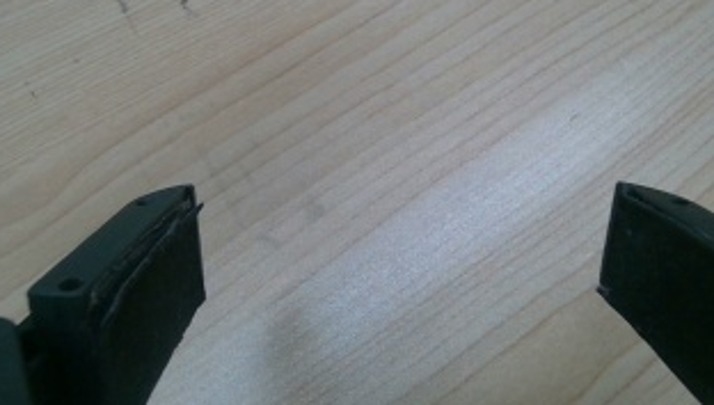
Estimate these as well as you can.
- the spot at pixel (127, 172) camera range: 15.7cm
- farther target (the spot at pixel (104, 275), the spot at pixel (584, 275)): the spot at pixel (584, 275)
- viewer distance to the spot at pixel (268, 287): 14.1cm
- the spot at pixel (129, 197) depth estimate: 15.4cm
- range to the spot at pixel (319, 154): 15.5cm
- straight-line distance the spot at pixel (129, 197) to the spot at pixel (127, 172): 0.9cm
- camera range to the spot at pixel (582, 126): 15.3cm
